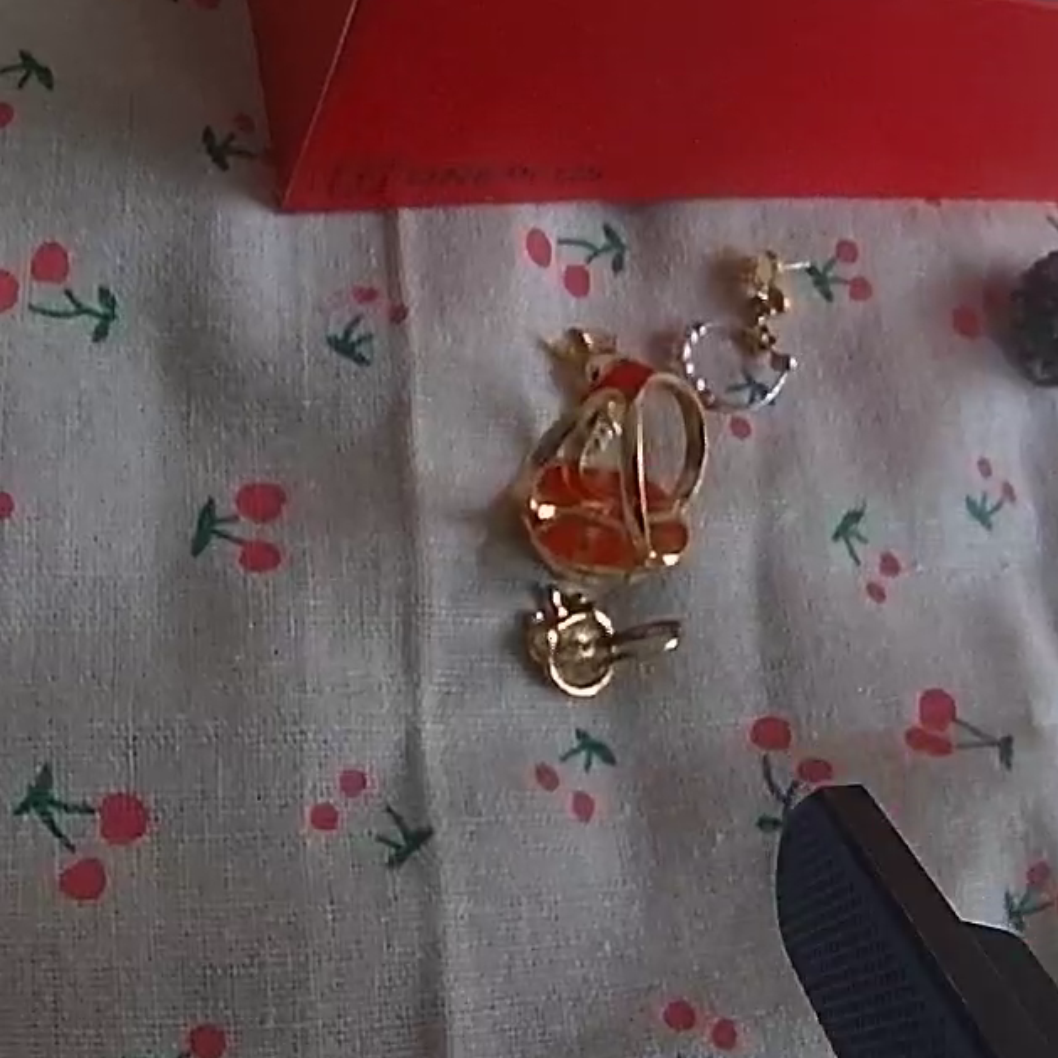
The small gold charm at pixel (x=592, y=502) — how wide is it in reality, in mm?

Somewhere near 24 millimetres.

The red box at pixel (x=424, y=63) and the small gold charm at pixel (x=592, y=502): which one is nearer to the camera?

The red box is nearer the lens.

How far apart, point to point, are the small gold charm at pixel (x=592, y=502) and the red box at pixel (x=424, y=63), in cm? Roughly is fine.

approx 6 centimetres

